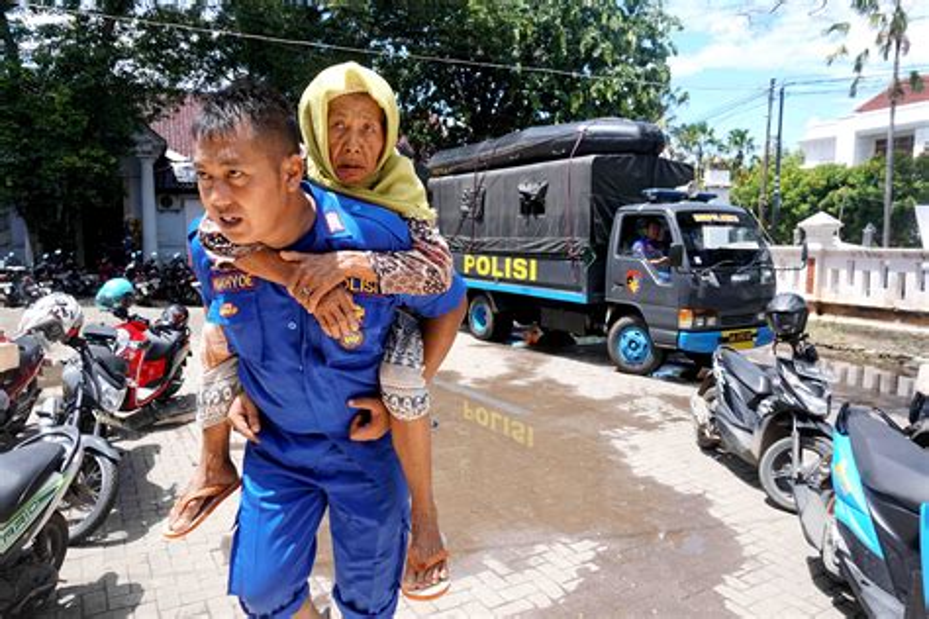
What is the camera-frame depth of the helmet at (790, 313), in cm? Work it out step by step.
Edge pixels: (787, 291), (787, 339)
Actual span across the line of sight ≈ 30.1 cm
Span in pixels = 339 - 291 = 48 px
Focal length ≈ 660 px
Depth = focal length * actual span / span in pixels = 660 * 30.1 / 48 = 413.9 cm
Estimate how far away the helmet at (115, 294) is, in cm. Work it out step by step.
Edge pixels: (96, 294), (134, 294)
Actual span across the line of sight ≈ 28.1 cm
Span in pixels = 134 - 96 = 38 px
Depth = focal length * actual span / span in pixels = 660 * 28.1 / 38 = 488.1 cm
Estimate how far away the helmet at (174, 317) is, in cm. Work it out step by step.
Edge pixels: (156, 321), (188, 321)
Actual span across the line of sight ≈ 26.8 cm
Span in pixels = 188 - 156 = 32 px
Depth = focal length * actual span / span in pixels = 660 * 26.8 / 32 = 552.8 cm
